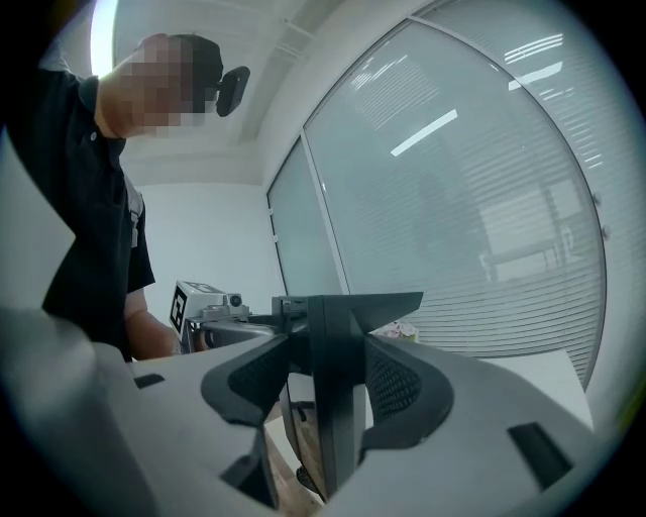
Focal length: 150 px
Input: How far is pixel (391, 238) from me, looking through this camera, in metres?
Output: The camera sees pixel (391, 238) at a depth of 0.614 m.
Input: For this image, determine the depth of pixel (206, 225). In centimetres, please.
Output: The depth of pixel (206, 225) is 130.0 cm.
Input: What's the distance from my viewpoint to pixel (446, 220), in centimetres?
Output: Pixel (446, 220) has a depth from the camera of 43.4 cm.
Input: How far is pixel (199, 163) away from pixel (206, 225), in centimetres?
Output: The Euclidean distance from pixel (199, 163) to pixel (206, 225) measures 94.1 cm.
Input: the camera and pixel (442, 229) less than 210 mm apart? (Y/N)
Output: N
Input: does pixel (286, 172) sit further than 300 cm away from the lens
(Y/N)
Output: N
